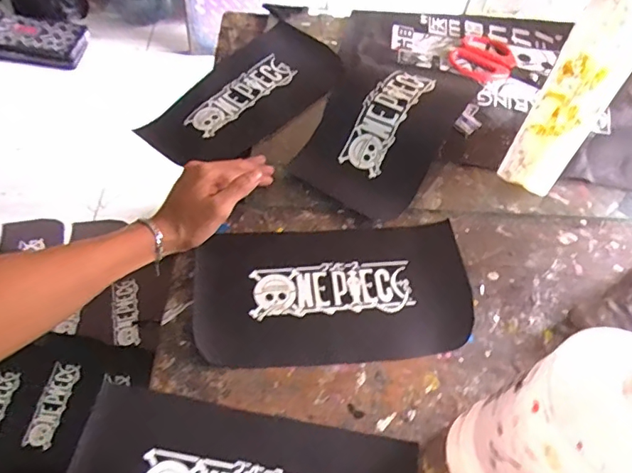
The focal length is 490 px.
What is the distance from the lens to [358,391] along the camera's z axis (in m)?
0.456

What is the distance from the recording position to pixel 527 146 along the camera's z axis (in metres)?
0.537

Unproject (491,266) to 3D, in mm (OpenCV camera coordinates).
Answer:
(191, 33, 536)

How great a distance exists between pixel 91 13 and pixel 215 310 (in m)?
1.440

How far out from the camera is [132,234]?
1.482 feet

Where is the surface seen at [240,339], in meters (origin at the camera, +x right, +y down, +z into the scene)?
(-0.080, 0.109, 0.525)

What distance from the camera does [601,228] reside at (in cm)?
57.1

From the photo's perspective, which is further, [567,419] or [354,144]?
[354,144]

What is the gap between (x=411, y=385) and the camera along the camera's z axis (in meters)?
0.463

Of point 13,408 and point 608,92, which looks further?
point 13,408

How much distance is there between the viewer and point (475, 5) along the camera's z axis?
176.1 centimetres

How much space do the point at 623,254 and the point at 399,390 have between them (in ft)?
1.013

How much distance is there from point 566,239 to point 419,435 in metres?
0.287

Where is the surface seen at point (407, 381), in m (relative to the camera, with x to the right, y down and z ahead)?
(0.086, 0.136, 0.464)

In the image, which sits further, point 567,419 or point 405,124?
point 405,124

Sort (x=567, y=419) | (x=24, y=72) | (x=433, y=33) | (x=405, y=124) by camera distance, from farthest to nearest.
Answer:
(x=24, y=72) > (x=433, y=33) > (x=405, y=124) > (x=567, y=419)

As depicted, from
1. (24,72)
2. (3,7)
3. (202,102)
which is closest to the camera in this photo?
(202,102)

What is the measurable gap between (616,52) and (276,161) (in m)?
0.353

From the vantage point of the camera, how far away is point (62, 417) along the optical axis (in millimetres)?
997

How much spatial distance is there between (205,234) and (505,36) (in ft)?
1.813

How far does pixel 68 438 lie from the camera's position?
0.979 m

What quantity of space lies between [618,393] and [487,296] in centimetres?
27.1

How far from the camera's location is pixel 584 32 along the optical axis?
42.8cm
